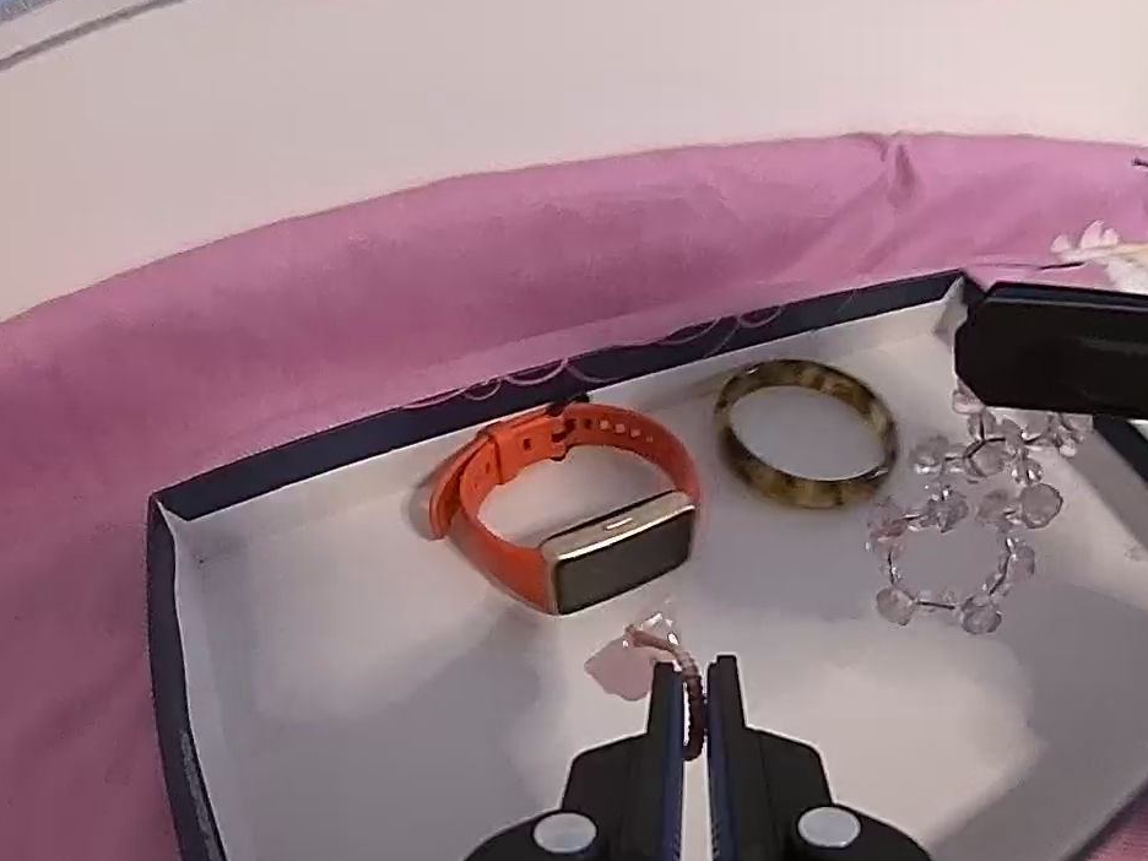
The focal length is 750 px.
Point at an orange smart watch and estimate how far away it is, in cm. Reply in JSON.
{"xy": [610, 553], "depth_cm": 18.7}
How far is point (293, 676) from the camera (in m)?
0.172
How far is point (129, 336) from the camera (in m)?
0.214
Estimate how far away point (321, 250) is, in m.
0.240
